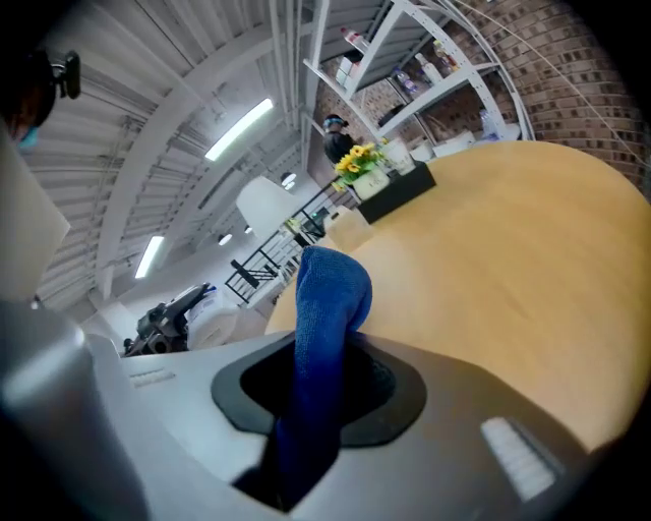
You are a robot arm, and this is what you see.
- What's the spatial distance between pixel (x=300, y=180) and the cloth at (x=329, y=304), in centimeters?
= 549.1
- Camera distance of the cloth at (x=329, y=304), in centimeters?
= 8.5
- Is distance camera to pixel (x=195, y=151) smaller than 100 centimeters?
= No.
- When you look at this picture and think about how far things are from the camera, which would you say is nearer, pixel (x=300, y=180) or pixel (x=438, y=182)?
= pixel (x=438, y=182)
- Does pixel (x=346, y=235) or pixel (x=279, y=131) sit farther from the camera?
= pixel (x=279, y=131)
